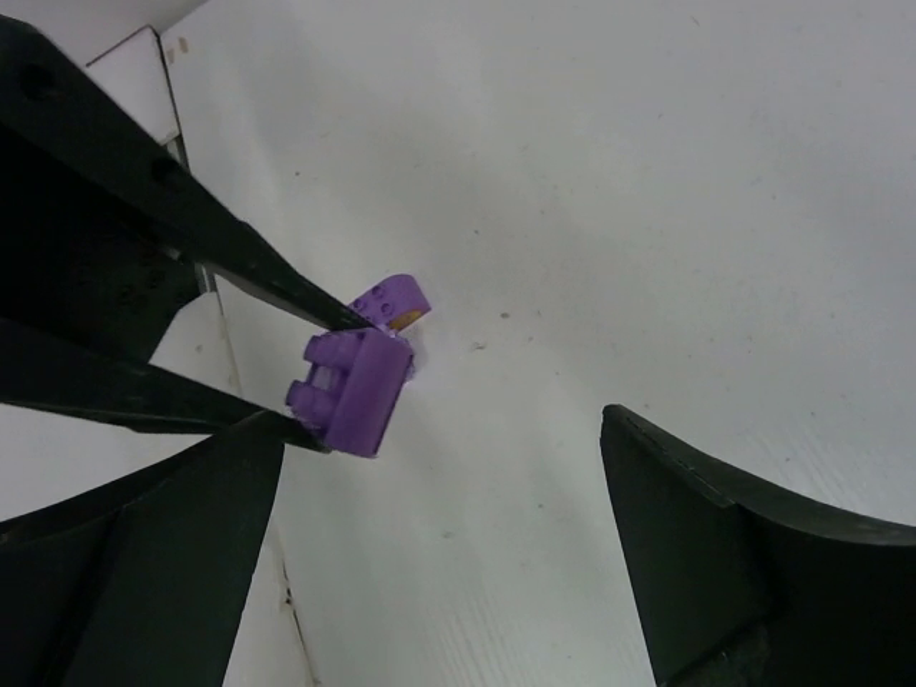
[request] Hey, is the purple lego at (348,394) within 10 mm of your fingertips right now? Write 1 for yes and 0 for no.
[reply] 0
